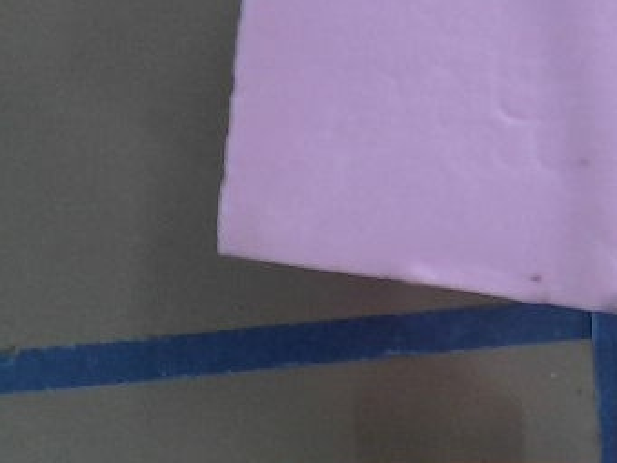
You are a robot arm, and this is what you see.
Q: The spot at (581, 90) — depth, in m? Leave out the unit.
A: 0.114
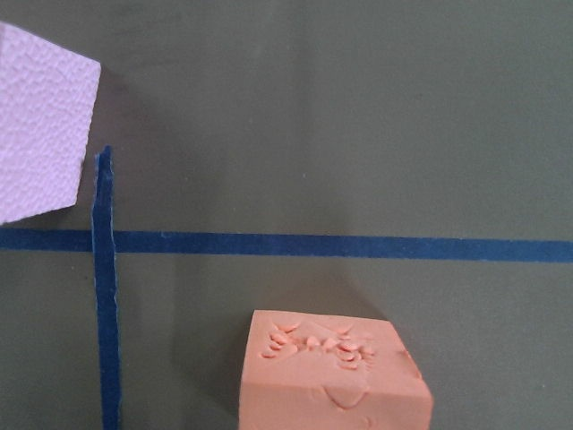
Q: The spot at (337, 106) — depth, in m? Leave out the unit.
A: 0.172
